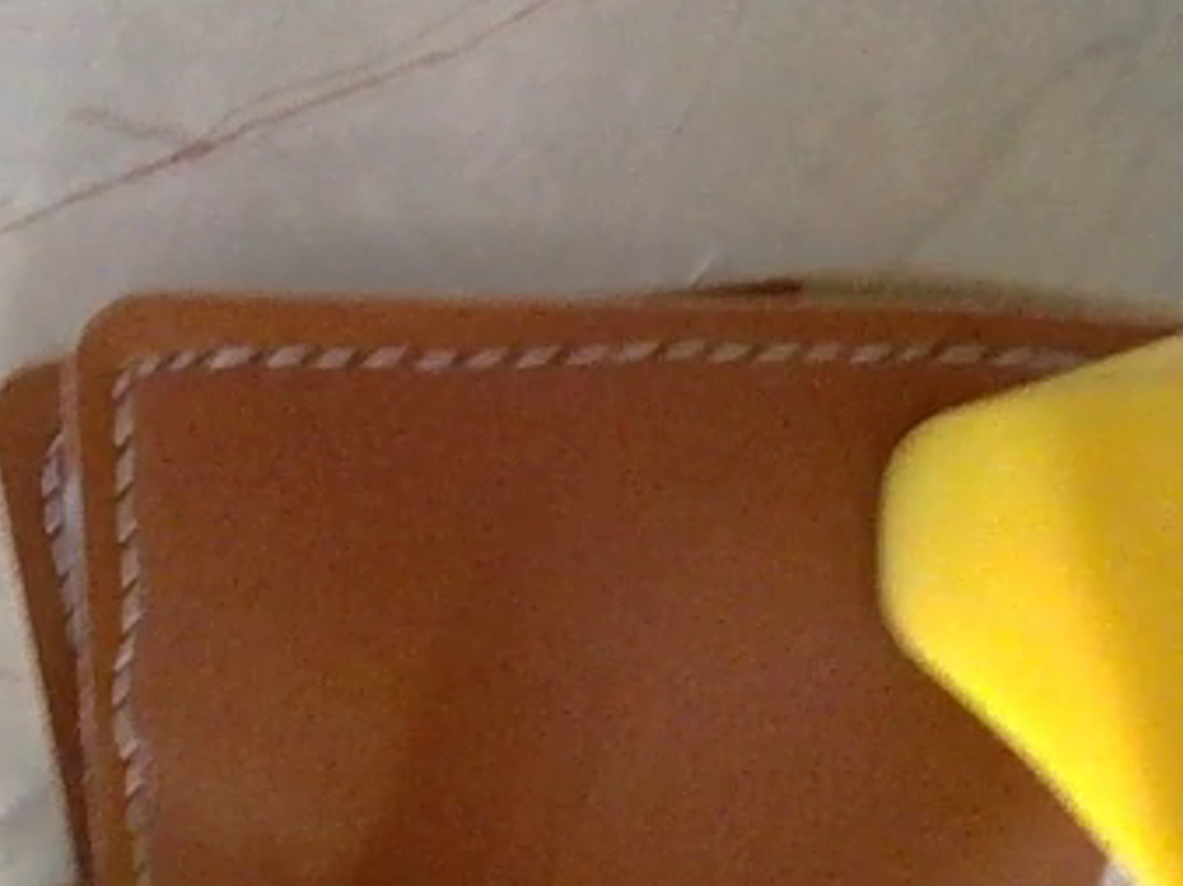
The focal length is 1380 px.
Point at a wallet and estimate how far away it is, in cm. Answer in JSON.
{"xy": [470, 663], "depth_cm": 9.1}
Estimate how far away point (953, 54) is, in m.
0.097
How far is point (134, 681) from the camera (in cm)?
8.7
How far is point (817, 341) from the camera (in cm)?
8.6
